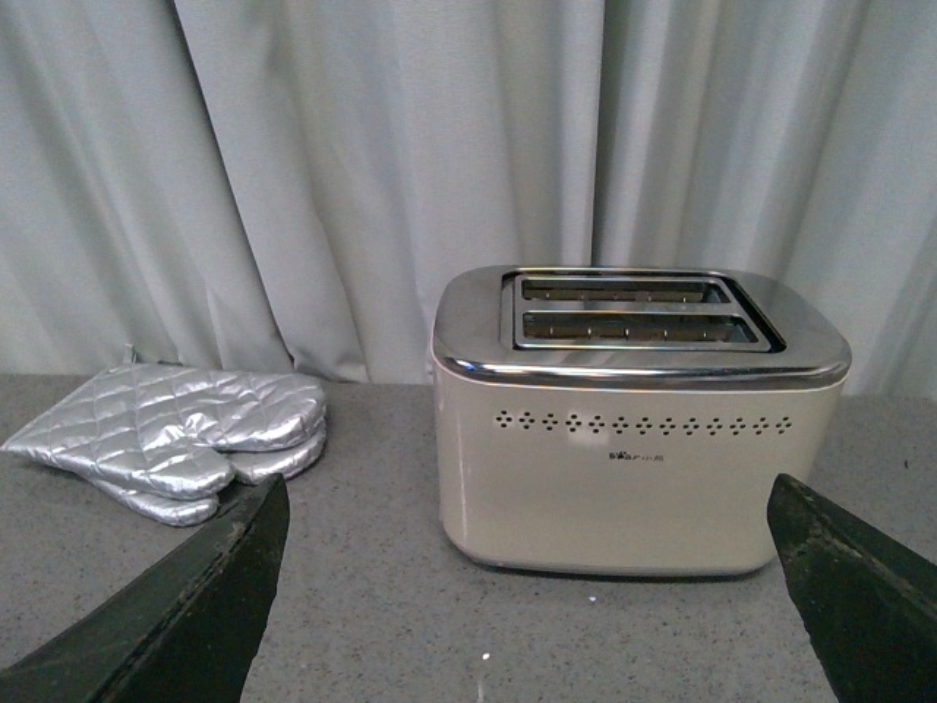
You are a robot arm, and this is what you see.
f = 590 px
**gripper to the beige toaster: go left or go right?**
right

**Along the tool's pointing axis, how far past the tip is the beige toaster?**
about 7.6 inches

